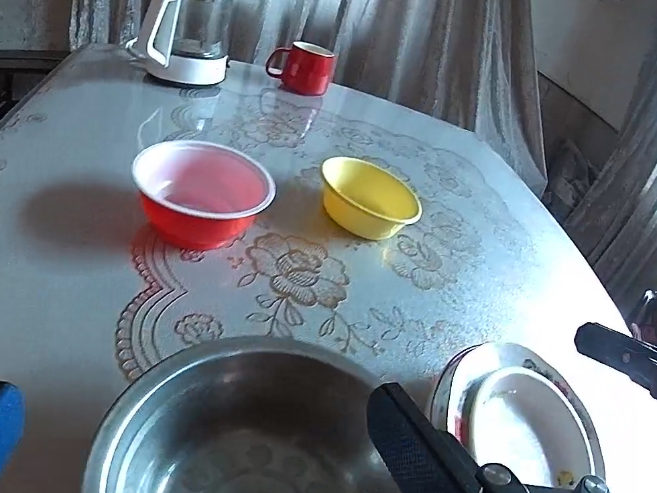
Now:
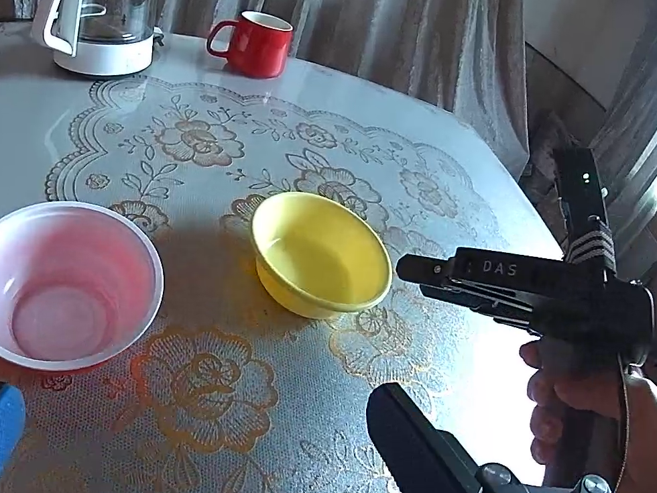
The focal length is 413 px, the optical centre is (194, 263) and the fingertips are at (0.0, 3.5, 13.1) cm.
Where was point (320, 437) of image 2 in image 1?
[383, 308]
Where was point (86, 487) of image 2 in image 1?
[220, 318]
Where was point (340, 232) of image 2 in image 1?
[384, 183]
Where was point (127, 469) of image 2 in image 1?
[251, 310]
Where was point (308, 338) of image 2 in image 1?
[366, 251]
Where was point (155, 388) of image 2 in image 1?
[265, 265]
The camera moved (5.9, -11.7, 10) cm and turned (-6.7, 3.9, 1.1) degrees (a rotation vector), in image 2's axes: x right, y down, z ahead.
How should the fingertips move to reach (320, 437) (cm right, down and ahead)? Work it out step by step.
Same point in image 1: (383, 308)
Lens distortion: too large to triangulate
Estimated depth: about 24.3 cm
Right of the camera: about 8.2 cm
Down from the camera: about 11.4 cm
From the fingertips = (right, down, depth) - fingertips = (8.2, 11.4, 24.3) - (0.0, 3.5, 13.1) = (8.2, 7.9, 11.2) cm
Would closing now pinch that exact spot? no
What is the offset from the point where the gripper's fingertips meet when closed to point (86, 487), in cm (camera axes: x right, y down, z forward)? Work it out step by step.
Same point in image 1: (220, 318)
Lens distortion: too large to triangulate
Estimated depth: about 19.7 cm
Right of the camera: about -5.9 cm
Down from the camera: about 12.3 cm
From the fingertips = (right, down, depth) - fingertips = (-5.9, 12.3, 19.7) - (0.0, 3.5, 13.1) = (-5.9, 8.8, 6.6) cm
Would closing now pinch that exact spot? no
